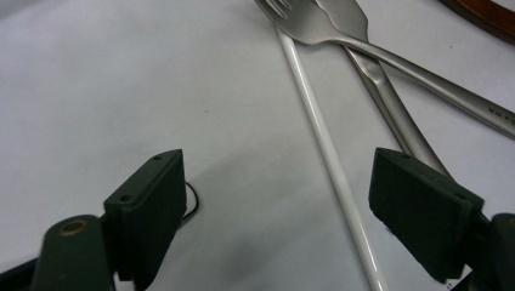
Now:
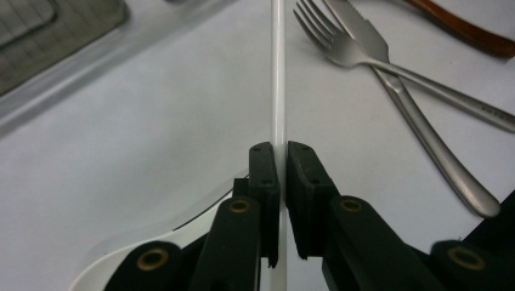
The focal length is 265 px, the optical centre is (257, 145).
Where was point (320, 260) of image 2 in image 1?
out of view
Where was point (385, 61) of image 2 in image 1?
[363, 40]
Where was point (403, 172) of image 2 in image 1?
hidden
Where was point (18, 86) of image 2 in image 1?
out of view
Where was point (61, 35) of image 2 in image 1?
out of view
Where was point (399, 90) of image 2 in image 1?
[379, 81]
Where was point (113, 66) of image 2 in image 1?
out of view
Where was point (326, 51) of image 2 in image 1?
[280, 21]
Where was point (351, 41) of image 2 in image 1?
[317, 11]
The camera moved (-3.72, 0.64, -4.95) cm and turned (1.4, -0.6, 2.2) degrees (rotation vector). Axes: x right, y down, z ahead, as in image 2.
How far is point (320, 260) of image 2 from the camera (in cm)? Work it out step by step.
Match in image 1: out of view, so can't triangulate
Estimated depth ~ 16.7 cm
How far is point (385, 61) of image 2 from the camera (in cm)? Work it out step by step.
Match in image 1: (363, 40)
Lens distortion: small
Corrected for the turn = (363, 40) rotated by (-1.4, 0.6, -2.2) degrees = (361, 43)
Disparity in x = 361 - 385 = -24 px
Pixels from centre = 361 - 257 = 104 px
Depth = (focal length * move right - pixels from centre * move ahead) / disparity = (265 * (-3.72) - 104 * (-4.95)) / (-24) = (-985.8 - (-514.8)) / (-24) = -471 / (-24) = 19.6 cm
